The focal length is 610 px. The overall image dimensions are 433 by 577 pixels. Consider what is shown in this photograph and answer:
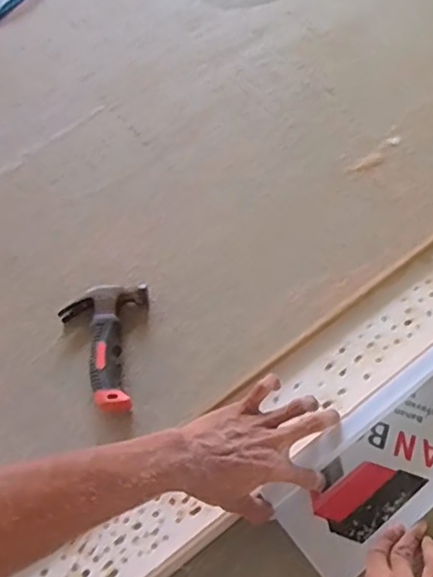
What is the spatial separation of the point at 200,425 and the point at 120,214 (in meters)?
0.36

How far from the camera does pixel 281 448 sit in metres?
0.55

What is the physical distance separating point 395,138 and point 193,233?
32.2cm

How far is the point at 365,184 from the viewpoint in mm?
823

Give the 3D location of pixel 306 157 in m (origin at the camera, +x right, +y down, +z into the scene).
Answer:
(0.126, -0.178, 0.850)

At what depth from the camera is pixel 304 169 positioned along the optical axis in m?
0.84

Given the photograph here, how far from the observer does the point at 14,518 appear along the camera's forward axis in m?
0.38

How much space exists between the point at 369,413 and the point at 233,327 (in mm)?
196

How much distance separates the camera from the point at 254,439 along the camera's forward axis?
1.802ft

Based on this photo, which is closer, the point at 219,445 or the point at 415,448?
the point at 219,445

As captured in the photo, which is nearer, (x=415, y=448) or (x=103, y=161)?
(x=415, y=448)

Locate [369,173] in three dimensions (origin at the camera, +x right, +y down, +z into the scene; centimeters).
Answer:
(21.0, -15.5, 83.5)

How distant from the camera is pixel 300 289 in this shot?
74.1cm

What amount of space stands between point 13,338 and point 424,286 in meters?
0.49

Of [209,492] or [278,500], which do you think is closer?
[209,492]

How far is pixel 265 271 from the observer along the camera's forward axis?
0.76 m

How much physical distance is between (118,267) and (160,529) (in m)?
0.33

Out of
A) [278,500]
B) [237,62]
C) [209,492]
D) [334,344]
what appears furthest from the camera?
[237,62]

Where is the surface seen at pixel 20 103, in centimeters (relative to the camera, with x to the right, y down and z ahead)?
(-28.4, -26.7, 93.4)

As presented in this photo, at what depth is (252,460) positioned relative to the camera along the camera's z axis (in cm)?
53.4

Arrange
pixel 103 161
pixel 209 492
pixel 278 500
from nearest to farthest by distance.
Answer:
pixel 209 492, pixel 278 500, pixel 103 161

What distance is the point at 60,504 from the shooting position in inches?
16.18

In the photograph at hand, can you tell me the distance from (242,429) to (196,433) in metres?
0.04
